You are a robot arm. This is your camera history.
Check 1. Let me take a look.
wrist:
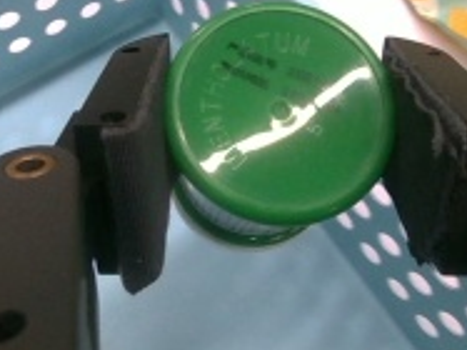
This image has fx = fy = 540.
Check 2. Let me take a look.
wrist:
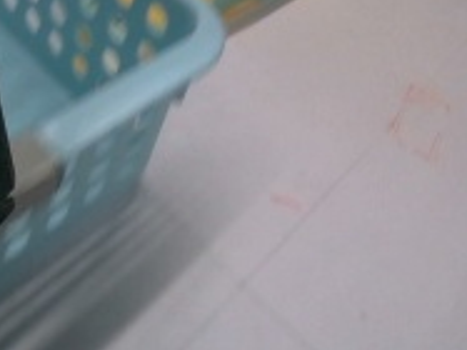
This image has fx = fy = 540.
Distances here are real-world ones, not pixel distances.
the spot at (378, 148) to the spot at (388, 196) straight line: 0.026 m.
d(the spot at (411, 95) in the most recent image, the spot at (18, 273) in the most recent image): 0.207 m.
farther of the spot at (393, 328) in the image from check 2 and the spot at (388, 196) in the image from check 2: The spot at (388, 196) in the image from check 2.
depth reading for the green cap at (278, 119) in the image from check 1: 0.085 m.
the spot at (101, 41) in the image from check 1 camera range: 0.226 m.
